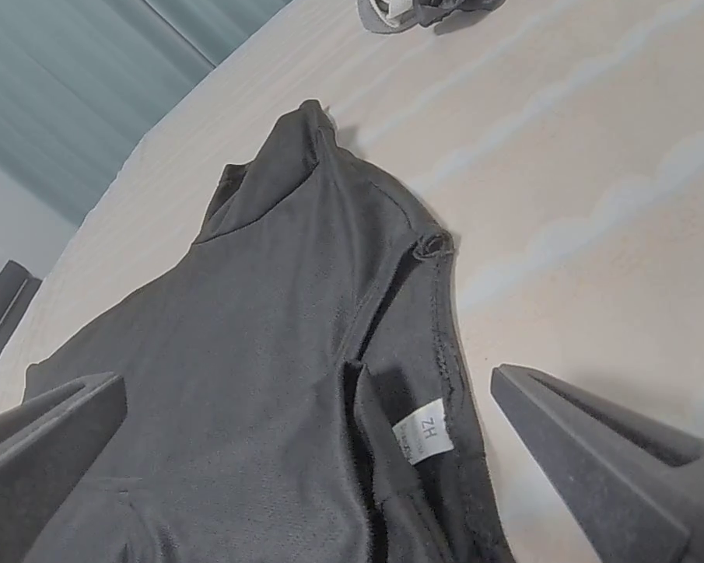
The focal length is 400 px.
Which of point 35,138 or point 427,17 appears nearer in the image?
point 427,17

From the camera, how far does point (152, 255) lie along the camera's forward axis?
457mm

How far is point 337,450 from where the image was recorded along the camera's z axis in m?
0.161

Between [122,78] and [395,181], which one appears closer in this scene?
[395,181]

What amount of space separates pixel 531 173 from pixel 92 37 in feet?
6.414

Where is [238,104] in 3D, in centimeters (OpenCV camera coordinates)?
(-19.0, -29.5, 61.8)

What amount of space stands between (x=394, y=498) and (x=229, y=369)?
0.434ft

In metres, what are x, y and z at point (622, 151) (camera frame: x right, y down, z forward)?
(0.111, -0.046, 0.144)

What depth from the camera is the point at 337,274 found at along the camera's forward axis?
0.215 metres

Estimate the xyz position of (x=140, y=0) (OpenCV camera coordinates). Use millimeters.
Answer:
(-857, -1114, 1231)

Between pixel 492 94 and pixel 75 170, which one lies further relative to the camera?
pixel 75 170

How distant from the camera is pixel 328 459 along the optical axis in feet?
0.529

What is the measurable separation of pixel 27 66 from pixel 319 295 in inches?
85.50

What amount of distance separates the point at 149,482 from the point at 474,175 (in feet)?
0.827

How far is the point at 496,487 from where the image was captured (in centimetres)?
12.3

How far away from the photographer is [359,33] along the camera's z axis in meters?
0.416

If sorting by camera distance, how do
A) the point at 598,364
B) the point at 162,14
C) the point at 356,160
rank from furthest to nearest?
the point at 162,14 > the point at 356,160 > the point at 598,364

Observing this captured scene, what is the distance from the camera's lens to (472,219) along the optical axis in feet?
0.598

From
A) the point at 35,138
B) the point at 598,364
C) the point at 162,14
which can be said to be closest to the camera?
the point at 598,364

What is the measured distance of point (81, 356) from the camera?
1.351 feet

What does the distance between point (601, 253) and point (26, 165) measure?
2.699 m

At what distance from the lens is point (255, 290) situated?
25.7 centimetres

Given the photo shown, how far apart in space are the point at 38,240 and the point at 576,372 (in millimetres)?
2753
